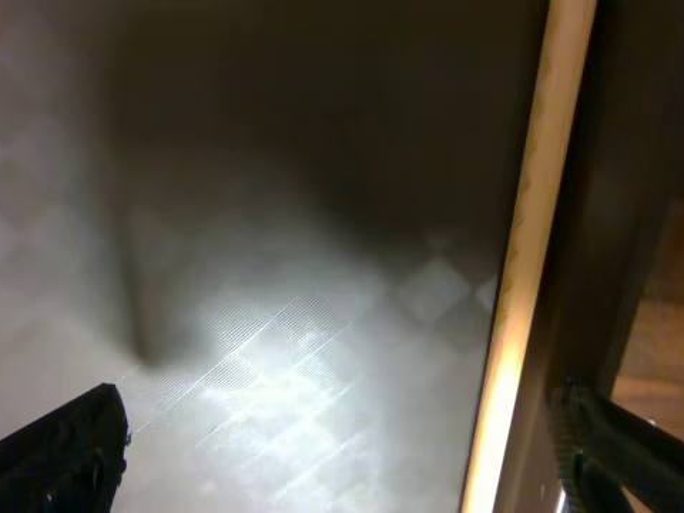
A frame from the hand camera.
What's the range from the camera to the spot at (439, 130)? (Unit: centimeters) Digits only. 9.2
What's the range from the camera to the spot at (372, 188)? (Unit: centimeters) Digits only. 9.6
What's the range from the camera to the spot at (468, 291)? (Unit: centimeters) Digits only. 10.4
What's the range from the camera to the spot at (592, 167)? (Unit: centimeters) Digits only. 9.7
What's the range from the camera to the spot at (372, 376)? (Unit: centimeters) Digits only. 11.0
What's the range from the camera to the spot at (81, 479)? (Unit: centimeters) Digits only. 7.9
